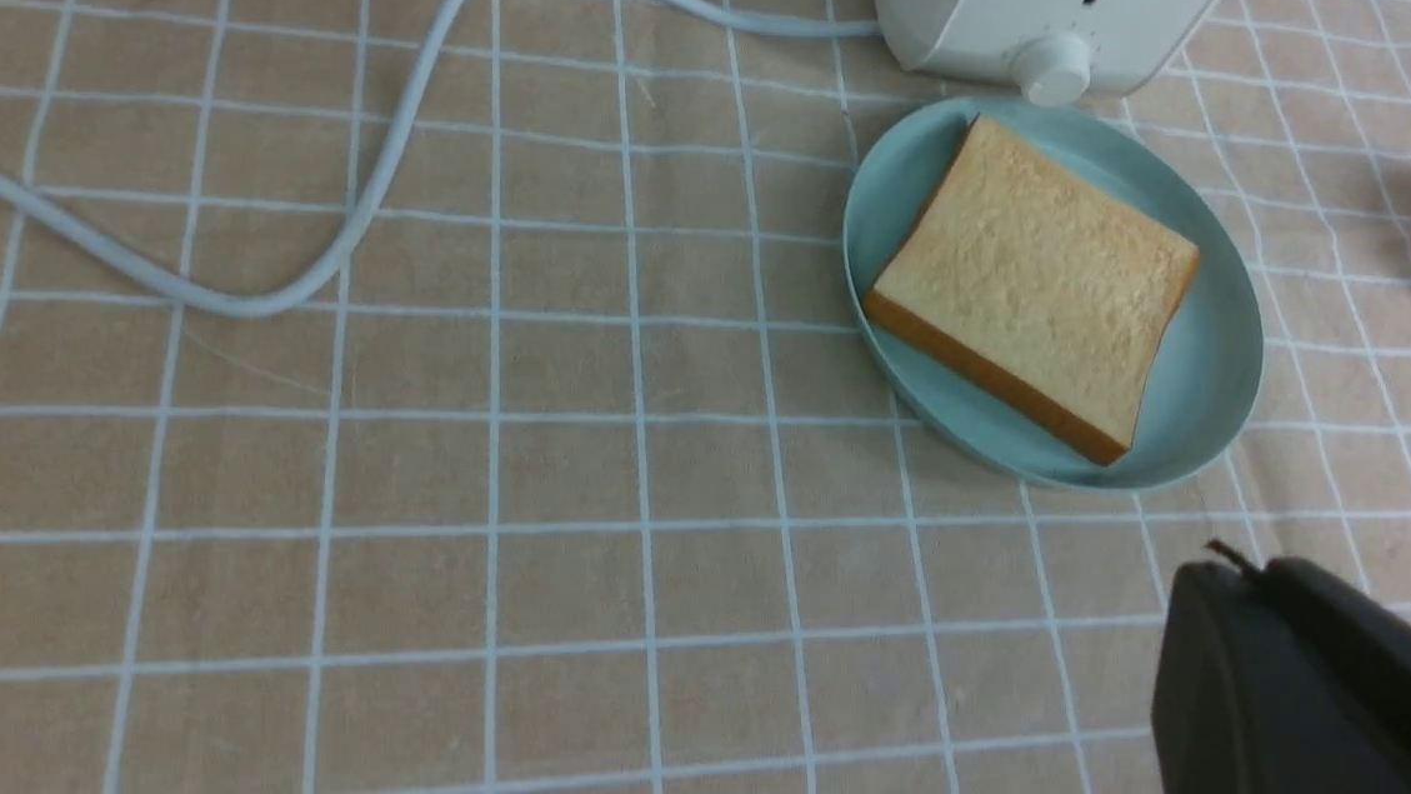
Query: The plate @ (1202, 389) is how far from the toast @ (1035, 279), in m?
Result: about 0.089 metres
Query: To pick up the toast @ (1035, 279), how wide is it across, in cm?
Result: about 10.3 centimetres
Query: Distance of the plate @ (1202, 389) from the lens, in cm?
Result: about 45.3 centimetres
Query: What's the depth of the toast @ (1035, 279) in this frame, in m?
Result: about 0.424 metres
